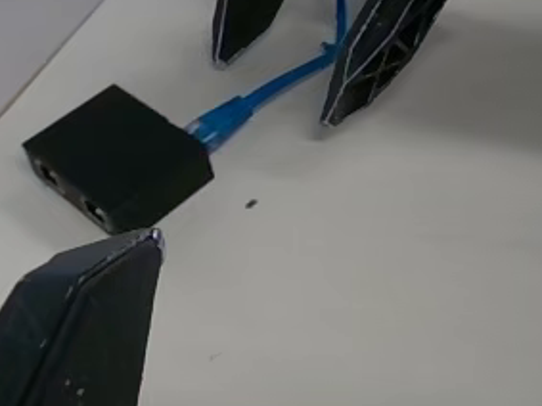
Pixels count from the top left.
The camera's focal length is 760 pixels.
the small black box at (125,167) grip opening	4.8 cm.
